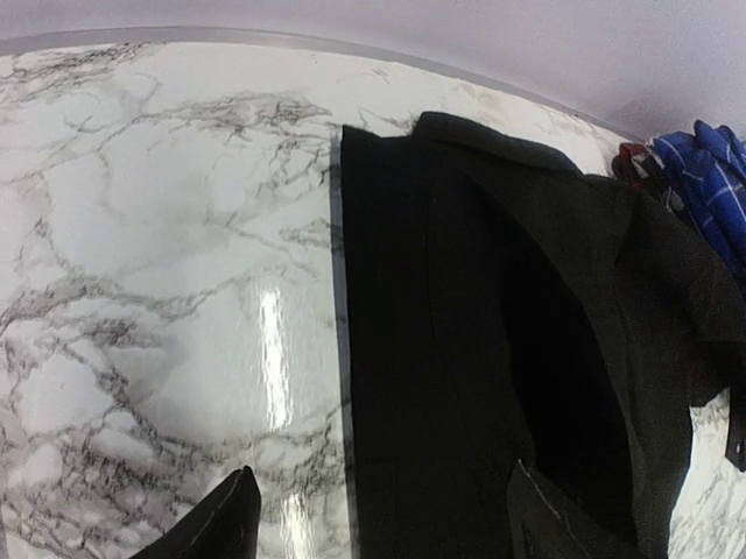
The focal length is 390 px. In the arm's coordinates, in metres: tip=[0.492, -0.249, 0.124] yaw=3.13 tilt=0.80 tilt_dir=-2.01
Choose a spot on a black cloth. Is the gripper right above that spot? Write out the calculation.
Black cloth: pixel (493, 328)
Where the gripper would land: (299, 443)
Gap right in the image: about 0.124 m
Gap up in the image: about 0.067 m
Image right, in the arm's axes = (cos(yaw), sin(yaw)) = (cos(3.13), sin(3.13)) = (-1.000, 0.012)
Image up, in the arm's axes = (-sin(yaw), cos(yaw)) = (-0.012, -1.000)
Move = gap right * image right + gap up * image up = 0.124 * (-1.000, 0.012) + 0.067 * (-0.012, -1.000) = (-0.125, -0.066) m
New position = tip + move = (0.492, -0.249) + (-0.125, -0.066) = (0.367, -0.315) m
Length of the move = sqrt((-0.125)^2 + (-0.066)^2) = 0.141 m
Lined up (within 0.02 m)? 0.141 >= 0.02, so no
